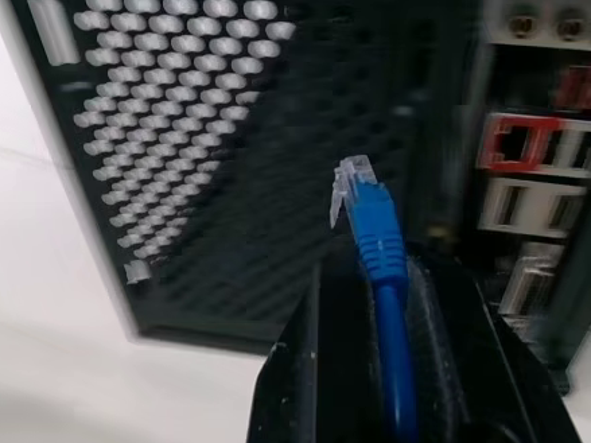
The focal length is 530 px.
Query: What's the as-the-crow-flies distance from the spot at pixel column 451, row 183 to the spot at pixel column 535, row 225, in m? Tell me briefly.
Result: Approximately 0.034 m.
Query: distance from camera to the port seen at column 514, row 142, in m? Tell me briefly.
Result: Approximately 0.153 m.
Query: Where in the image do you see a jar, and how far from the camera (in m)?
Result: I can't tell, because I don't see any jar.
